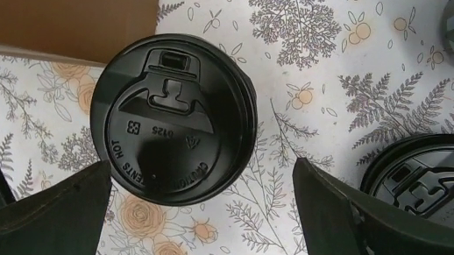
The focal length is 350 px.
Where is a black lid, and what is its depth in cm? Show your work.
Position in the image: (174, 112)
Edges: (113, 60), (233, 180)
Span in the image = √((233 − 113)² + (180 − 60)²) = 170 px
Actual span ≈ 8.3 cm
Distance = focal length × actual span ÷ span in the image = 350 × 8.3 ÷ 170 = 17.1 cm
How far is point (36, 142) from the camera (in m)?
0.303
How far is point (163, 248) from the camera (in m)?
0.291
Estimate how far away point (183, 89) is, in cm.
16.5
